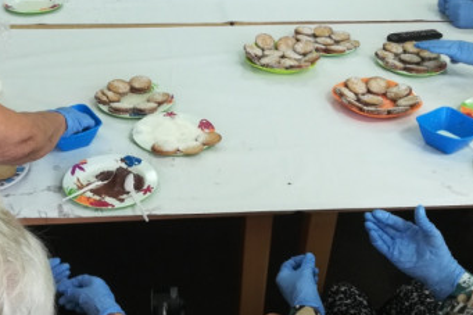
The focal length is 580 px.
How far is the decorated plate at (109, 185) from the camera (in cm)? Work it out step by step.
Opposite edges: (61, 182), (158, 182)
Actual size ≈ 22.1 cm
Apparent size = 158 − 61 = 97 px
Distance = focal length × actual size ÷ apparent size = 580 × 22.1 ÷ 97 = 132.1 cm
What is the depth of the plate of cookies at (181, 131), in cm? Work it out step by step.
Opposite edges: (131, 134), (220, 134)
Actual size ≈ 22.7 cm
Apparent size = 220 − 131 = 89 px
Distance = focal length × actual size ÷ apparent size = 580 × 22.7 ÷ 89 = 147.9 cm
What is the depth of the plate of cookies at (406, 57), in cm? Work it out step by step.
Opposite edges: (373, 54), (448, 64)
Actual size ≈ 23.4 cm
Apparent size = √((448 − 373)² + (64 − 54)²) = 76 px
Distance = focal length × actual size ÷ apparent size = 580 × 23.4 ÷ 76 = 178.6 cm
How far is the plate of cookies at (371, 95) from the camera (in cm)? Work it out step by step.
Opposite edges: (332, 97), (420, 98)
Actual size ≈ 24.5 cm
Apparent size = √((420 − 332)² + (98 − 97)²) = 88 px
Distance = focal length × actual size ÷ apparent size = 580 × 24.5 ÷ 88 = 161.5 cm
